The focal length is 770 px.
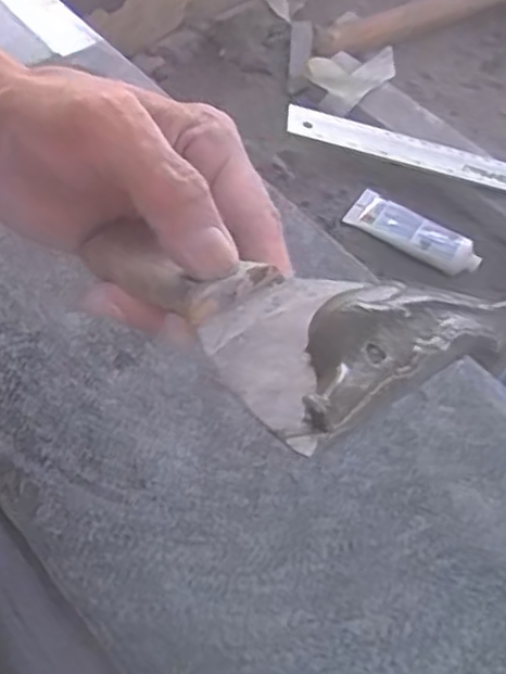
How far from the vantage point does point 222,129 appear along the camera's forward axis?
0.28m

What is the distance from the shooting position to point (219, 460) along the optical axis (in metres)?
0.34

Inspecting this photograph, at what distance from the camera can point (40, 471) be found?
1.074ft

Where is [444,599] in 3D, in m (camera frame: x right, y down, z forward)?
(0.076, 0.105, 0.330)

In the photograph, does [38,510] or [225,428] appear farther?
[225,428]

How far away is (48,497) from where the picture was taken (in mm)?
322

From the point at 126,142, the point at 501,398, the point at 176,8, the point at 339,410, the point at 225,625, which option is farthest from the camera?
the point at 176,8

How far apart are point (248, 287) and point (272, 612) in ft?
0.47

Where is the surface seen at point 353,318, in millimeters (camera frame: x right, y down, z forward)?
(26, -5, 203)

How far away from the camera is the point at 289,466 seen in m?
0.35

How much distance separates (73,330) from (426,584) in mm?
192

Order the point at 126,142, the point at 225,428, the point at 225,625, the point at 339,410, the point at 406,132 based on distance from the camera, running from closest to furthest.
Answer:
the point at 339,410
the point at 126,142
the point at 225,625
the point at 225,428
the point at 406,132

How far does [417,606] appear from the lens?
32.6 cm

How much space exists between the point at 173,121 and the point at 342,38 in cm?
46.5

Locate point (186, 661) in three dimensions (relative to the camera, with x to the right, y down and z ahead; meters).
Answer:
(-0.026, 0.121, 0.299)

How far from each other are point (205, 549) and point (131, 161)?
16.8cm

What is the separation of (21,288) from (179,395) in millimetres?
98

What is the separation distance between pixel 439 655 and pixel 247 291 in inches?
6.73

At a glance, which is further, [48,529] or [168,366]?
[168,366]

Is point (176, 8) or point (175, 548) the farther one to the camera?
point (176, 8)

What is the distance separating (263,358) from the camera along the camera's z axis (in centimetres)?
21.3

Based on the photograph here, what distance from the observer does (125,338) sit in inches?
14.63

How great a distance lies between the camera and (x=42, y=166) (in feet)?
0.86
